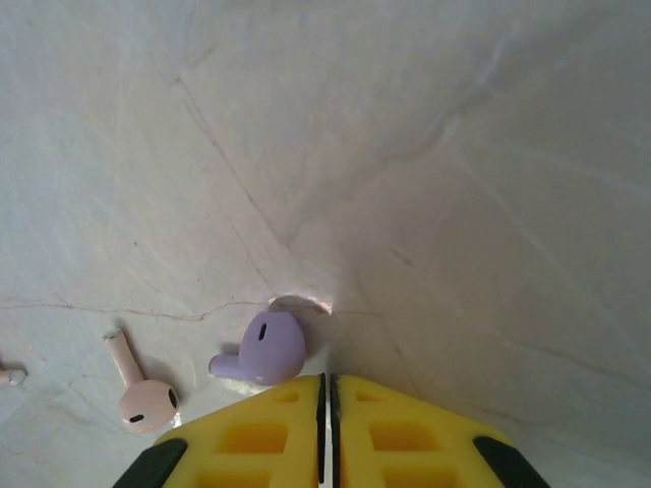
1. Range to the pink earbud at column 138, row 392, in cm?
I'd estimate 11.7 cm.
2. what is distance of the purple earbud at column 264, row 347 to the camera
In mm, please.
Around 88 mm.
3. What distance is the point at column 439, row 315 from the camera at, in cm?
Roughly 7.7 cm from the viewpoint.
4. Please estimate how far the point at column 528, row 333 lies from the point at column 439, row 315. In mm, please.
Looks like 15 mm.
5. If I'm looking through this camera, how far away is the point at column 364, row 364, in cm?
Estimated at 8.8 cm.
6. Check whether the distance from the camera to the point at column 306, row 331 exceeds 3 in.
Yes
